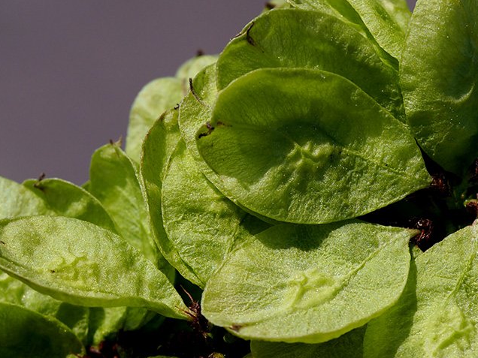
how wide the green winged seed at pixel column 308, row 148 is? approximately 13 millimetres
Before I go further, how long is the green winged seed at pixel column 308, row 148? approximately 19 millimetres
How far does the green winged seed at pixel column 308, row 148 lie from the point of view of this shot? approximately 104 millimetres
